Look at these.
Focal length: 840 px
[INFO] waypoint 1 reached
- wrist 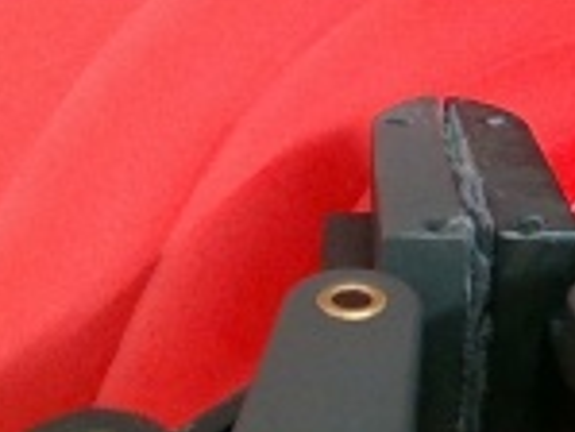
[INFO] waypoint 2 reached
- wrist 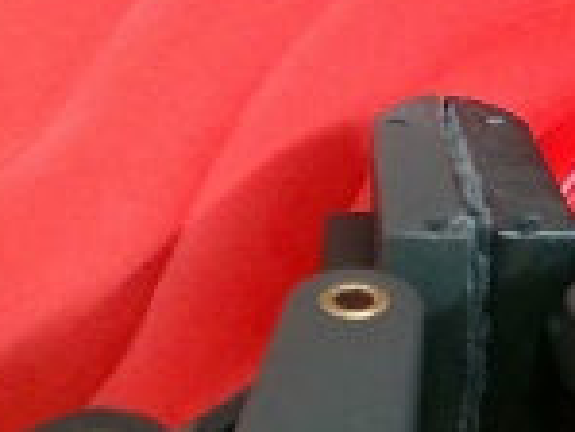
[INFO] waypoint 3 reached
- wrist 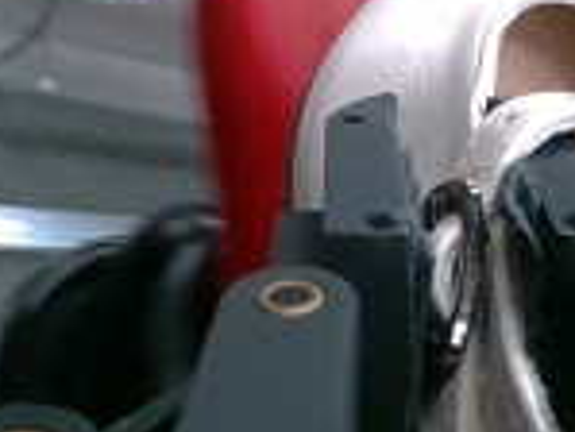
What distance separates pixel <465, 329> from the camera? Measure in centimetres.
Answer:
It's 9.0 cm away.
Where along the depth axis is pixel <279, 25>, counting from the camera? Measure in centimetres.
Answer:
Somewhere near 20.5 cm.
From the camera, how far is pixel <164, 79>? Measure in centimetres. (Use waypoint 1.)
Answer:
It's about 10.5 cm away.
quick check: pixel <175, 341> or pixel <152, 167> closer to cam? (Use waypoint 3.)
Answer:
Closer: pixel <175, 341>
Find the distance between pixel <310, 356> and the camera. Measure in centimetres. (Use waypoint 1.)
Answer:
The depth is 6.6 cm.
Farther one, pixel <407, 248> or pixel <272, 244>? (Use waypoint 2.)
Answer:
It's pixel <272, 244>.
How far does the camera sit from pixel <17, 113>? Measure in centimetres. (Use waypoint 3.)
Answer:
Depth: 164.1 cm.
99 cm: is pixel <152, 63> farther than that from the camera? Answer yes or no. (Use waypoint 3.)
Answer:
Yes
